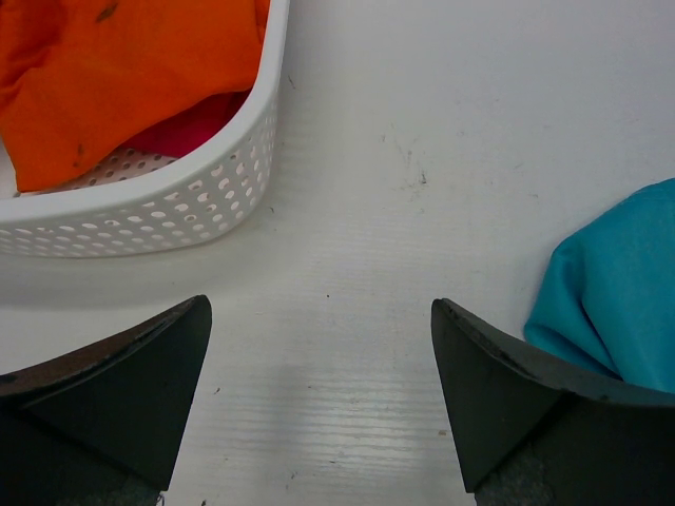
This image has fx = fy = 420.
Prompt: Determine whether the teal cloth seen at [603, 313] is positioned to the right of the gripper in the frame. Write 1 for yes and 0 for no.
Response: 1

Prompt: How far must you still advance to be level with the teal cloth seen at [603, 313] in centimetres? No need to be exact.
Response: 2

